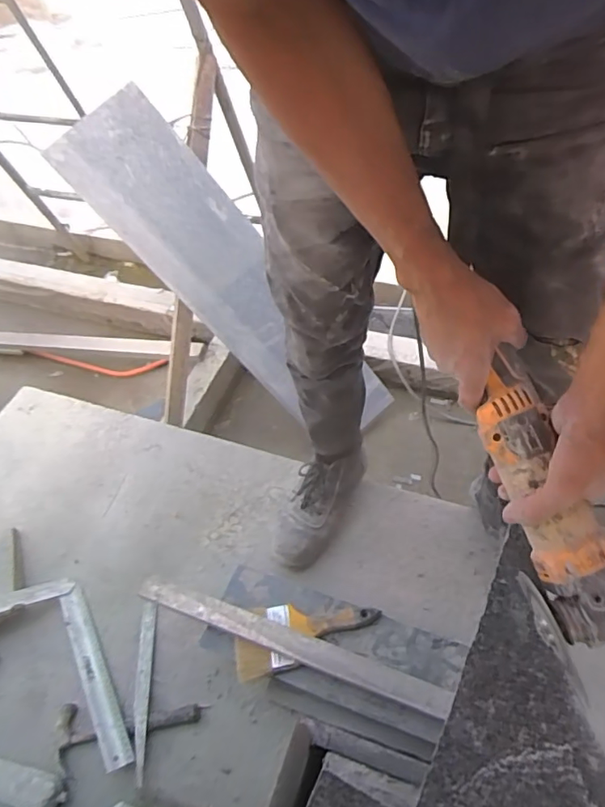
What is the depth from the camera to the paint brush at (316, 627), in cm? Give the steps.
Edges: (235, 659), (380, 611)
Real span across the view ≈ 25.0 cm
Apparent span = √((380 - 235)² + (659 - 611)²) = 153 px
Focal length ≈ 520 px
Depth = focal length · real span / apparent span = 520 · 25.0 / 153 = 85.0 cm
